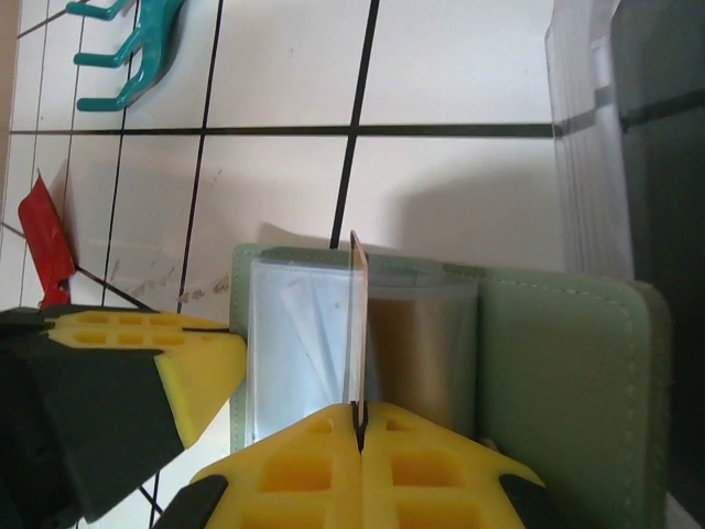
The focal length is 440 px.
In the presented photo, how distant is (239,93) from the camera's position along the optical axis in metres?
0.195

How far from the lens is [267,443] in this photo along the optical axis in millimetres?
73

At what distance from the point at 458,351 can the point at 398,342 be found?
0.044 feet

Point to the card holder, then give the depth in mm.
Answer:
[562, 375], 67 mm

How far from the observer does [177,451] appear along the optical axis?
143mm

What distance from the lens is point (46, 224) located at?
0.340 m

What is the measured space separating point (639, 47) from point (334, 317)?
103 mm

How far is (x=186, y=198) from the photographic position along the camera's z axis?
222 mm

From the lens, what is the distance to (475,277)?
0.094m

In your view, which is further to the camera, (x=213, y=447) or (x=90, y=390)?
(x=213, y=447)

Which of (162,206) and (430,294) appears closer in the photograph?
(430,294)

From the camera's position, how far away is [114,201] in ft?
0.931

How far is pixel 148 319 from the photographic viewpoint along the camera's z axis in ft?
0.548

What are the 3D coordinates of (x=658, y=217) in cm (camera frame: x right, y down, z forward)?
(6.6, -1.1, 9.3)

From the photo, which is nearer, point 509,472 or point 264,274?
point 509,472

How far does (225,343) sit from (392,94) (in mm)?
104

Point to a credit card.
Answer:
(356, 320)

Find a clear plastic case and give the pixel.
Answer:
[584, 132]

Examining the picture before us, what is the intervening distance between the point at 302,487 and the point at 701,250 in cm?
9.1

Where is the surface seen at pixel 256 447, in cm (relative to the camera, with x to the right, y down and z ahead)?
(-1.6, 2.9, 7.2)
